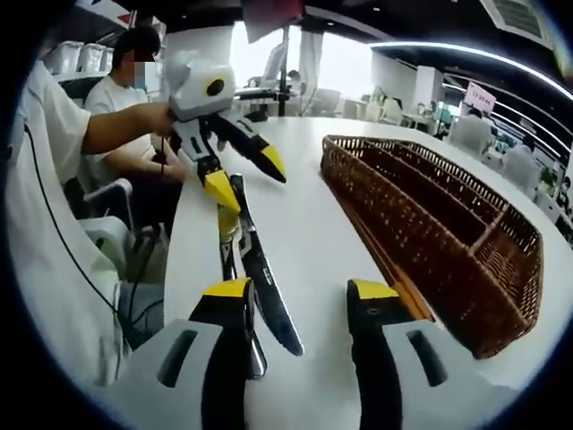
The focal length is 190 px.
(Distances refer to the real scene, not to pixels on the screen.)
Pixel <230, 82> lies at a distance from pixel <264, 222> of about 16 centimetres.
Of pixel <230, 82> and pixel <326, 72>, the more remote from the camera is pixel <326, 72>.
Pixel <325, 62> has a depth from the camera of 308 centimetres.
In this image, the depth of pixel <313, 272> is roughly 14 centimetres.
